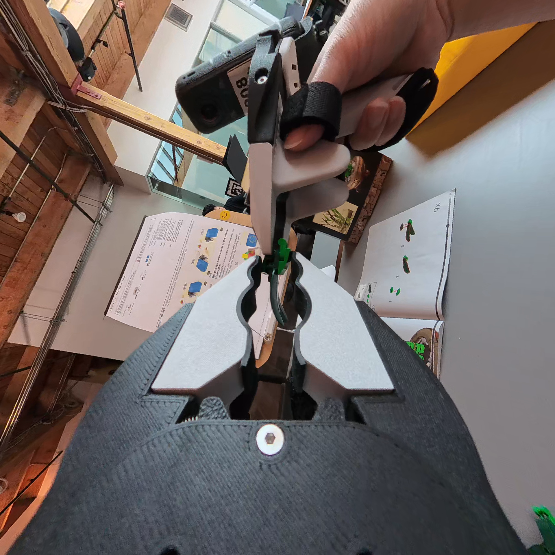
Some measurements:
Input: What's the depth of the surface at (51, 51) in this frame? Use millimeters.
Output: 2154 millimeters.
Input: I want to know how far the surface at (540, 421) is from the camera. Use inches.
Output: 7.7 inches.
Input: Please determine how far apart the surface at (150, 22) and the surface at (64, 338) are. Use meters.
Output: 5.826 meters.
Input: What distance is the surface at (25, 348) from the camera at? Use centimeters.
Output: 395.4 centimeters.
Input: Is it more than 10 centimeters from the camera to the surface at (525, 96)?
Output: Yep.
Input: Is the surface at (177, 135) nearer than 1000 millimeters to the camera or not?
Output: Nope.
